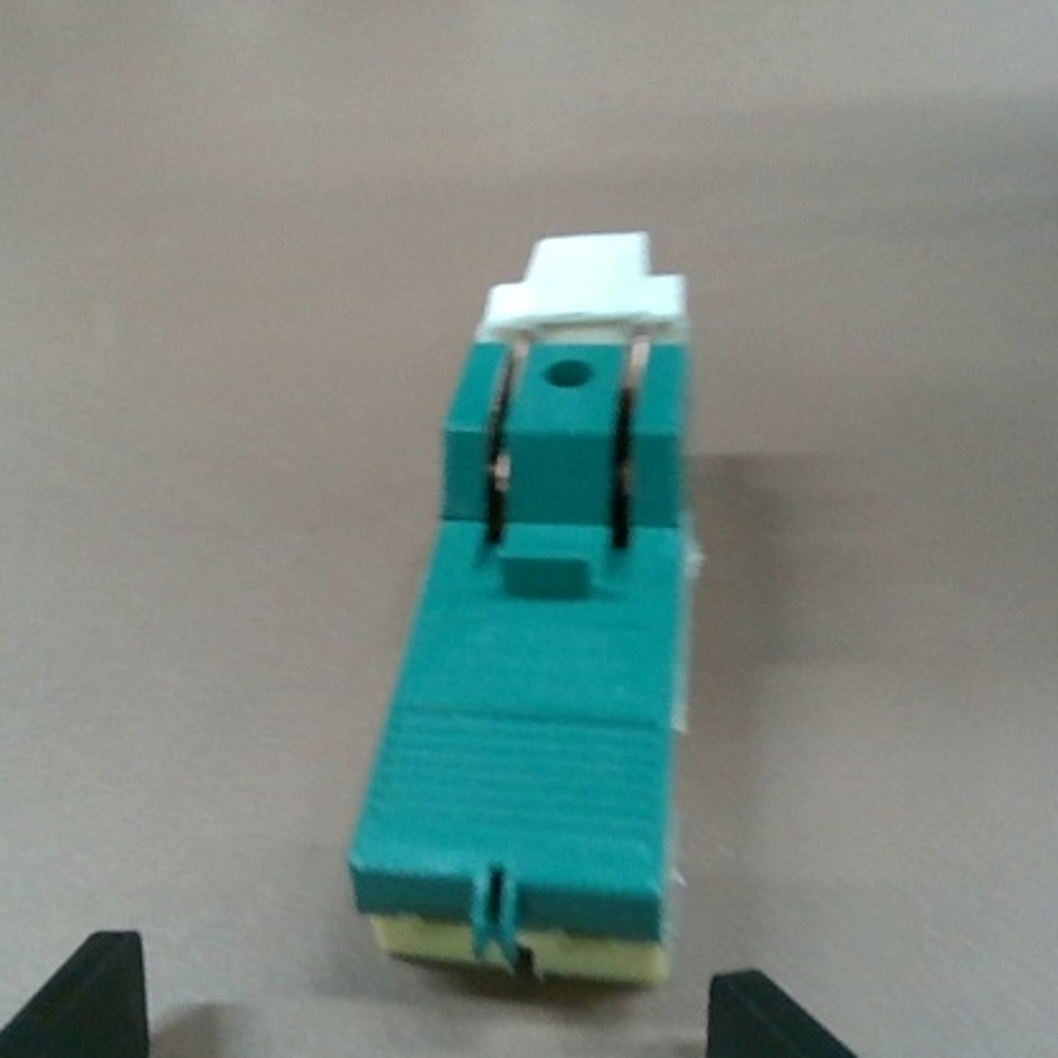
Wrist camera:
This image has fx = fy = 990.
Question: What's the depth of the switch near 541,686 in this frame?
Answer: 0.151 metres

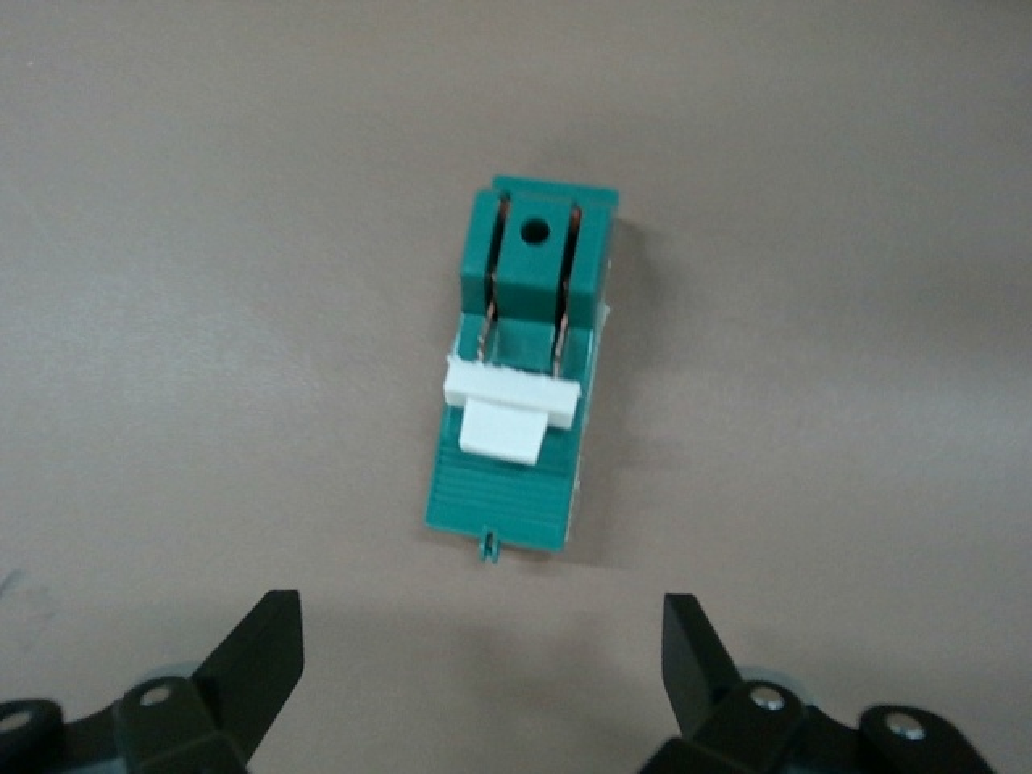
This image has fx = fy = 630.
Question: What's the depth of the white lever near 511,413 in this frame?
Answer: 0.179 metres

